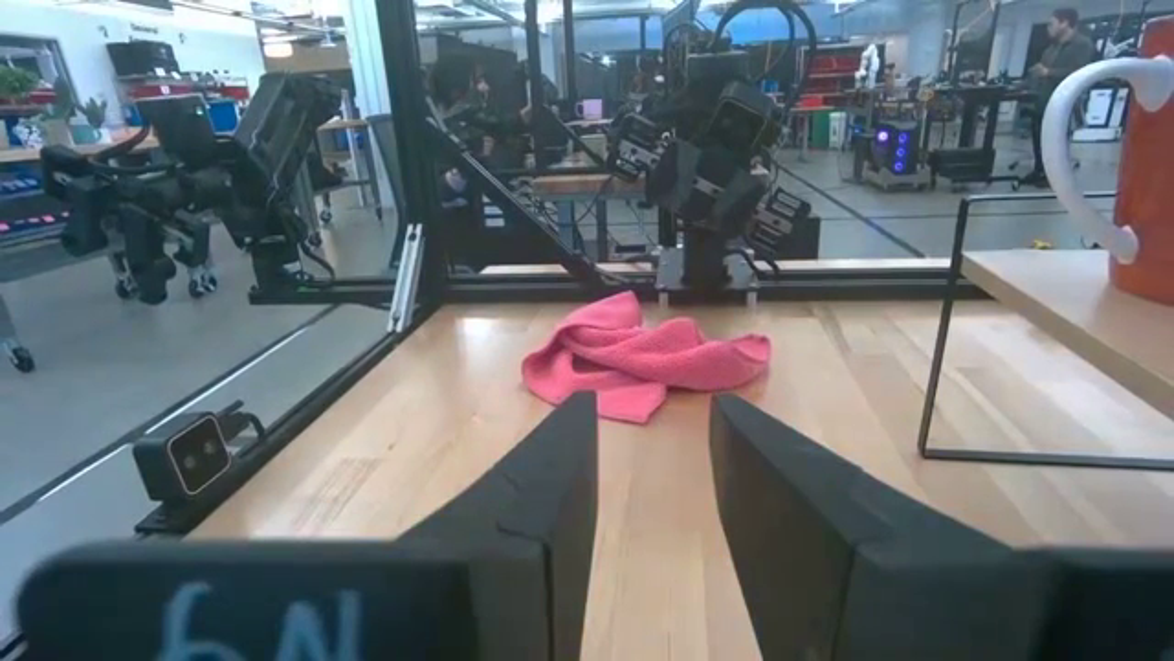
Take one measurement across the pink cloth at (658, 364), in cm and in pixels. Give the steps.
Real size ≈ 18.9 cm
Opposite edges: (552, 337), (737, 385)
Apparent size = √((737 − 552)² + (385 − 337)²) = 191 px
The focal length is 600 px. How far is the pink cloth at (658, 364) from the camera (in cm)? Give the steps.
Distance = focal length × real size / apparent size = 600 × 18.9 / 191 = 59.4 cm
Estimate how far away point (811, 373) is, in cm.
56.4
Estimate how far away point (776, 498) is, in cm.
7.7
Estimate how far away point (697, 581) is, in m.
0.327
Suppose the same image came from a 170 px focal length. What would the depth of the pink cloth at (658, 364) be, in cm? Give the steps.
Distance = focal length × real size / apparent size = 170 × 18.9 / 191 = 16.8 cm
